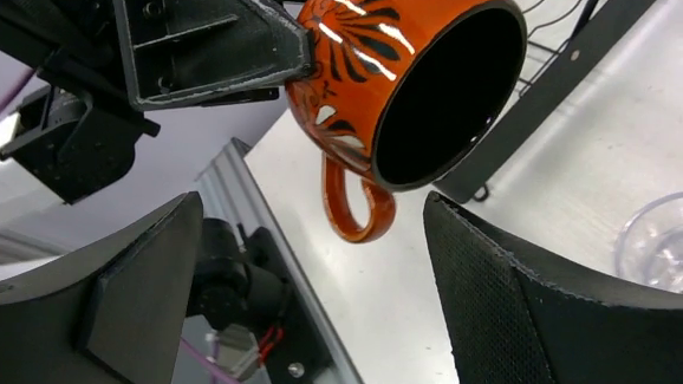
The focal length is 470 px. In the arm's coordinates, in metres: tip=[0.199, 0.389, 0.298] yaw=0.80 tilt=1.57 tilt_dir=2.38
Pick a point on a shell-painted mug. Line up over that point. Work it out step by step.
Shell-painted mug: at (418, 38)
Spot straight below the gripper: (567, 368)
Error right in the image: about 0.052 m (as if seen from straight overhead; perspective puts the point's pixel left of the landing spot)
Error up in the image: about 0.023 m
Image right, in the arm's axes = (cos(yaw), sin(yaw)) = (cos(0.80), sin(0.80)) = (0.697, 0.717)
Image up, in the arm's axes = (-sin(yaw), cos(yaw)) = (-0.717, 0.697)
Move = error right * image right + error up * image up = 0.052 * (0.697, 0.717) + 0.023 * (-0.717, 0.697) = (0.020, 0.053) m
Goal = tip + move = (0.199, 0.389) + (0.020, 0.053) = (0.219, 0.442) m
Length of the move = sqrt(0.020^2 + 0.053^2) = 0.057 m
Lined up before the move (within 0.02 m)? 0.057 >= 0.02, so no
